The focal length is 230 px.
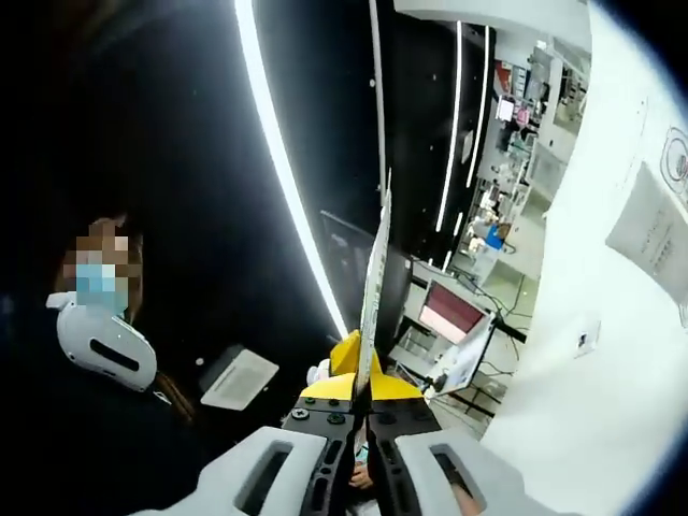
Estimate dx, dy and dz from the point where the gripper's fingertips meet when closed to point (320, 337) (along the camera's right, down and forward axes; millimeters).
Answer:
(-676, 1175, 3750)

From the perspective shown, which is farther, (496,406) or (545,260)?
(496,406)

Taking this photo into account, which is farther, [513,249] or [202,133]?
[513,249]

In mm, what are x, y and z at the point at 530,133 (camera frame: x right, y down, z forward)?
(3038, -2371, 2583)

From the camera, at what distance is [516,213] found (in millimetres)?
2197

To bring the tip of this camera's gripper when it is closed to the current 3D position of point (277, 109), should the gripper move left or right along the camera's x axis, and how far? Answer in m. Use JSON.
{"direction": "left", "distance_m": 0.584}

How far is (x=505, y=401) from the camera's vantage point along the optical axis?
0.421m

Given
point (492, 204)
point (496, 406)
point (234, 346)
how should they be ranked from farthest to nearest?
point (492, 204) → point (234, 346) → point (496, 406)

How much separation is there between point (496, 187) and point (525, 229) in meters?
3.127

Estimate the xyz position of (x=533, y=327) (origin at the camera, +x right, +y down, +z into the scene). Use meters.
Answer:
(0.534, 0.180, 0.520)

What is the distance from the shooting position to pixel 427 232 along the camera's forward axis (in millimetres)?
5420

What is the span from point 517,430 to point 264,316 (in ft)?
9.386

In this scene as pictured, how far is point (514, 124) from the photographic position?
3.263m

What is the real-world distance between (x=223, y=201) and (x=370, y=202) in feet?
7.433

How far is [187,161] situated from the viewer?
124.5 centimetres

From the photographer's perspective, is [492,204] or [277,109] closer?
[277,109]

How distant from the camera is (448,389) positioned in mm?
658

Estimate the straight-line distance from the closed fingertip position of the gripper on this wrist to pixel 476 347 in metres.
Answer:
0.654

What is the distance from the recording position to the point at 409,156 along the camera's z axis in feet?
11.724

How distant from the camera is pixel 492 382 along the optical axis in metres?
1.552

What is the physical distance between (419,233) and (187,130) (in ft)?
16.287

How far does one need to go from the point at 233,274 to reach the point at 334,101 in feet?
7.062

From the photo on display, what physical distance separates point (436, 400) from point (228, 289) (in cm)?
227.1

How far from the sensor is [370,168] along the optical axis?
9.866ft

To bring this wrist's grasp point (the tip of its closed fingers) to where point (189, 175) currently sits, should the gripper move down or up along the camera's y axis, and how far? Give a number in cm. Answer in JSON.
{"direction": "up", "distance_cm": 79.2}

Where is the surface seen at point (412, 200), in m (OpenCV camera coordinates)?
(1.097, -1.372, 4.369)

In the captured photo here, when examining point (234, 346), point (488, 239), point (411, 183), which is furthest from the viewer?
point (411, 183)
